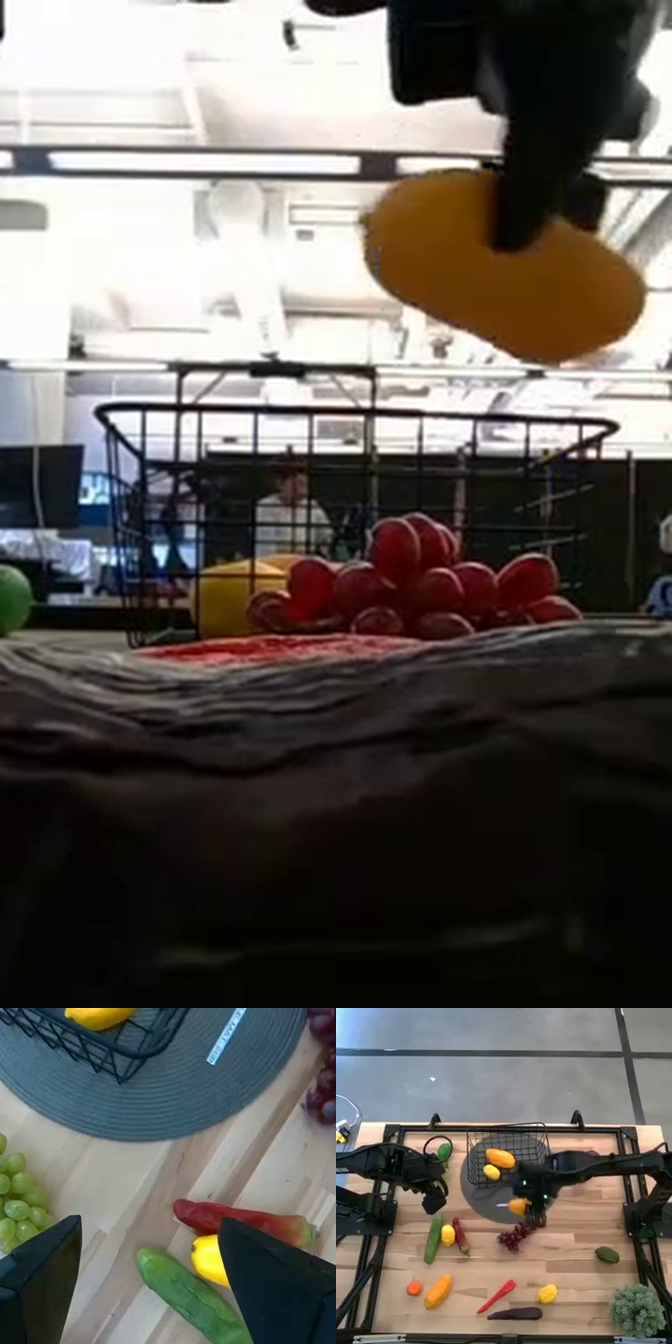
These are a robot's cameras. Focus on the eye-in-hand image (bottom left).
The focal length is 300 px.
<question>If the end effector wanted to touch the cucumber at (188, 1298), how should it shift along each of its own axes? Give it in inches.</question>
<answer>right 1.6, then down 5.3, then forward 4.6</answer>
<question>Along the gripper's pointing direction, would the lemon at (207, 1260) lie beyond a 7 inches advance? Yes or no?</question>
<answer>no</answer>
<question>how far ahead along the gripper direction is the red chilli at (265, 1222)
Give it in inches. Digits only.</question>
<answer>5.8</answer>
